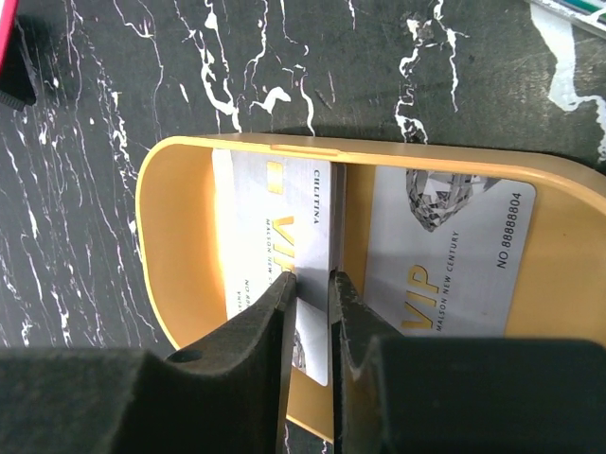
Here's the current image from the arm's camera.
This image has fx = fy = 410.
Query: Which is the more faraway one, point (133,338) or point (532,179)? Answer in a sentence.
Result: Point (133,338) is further.
Query: Give the pixel coordinates of an orange oval tray.
Result: (594,274)
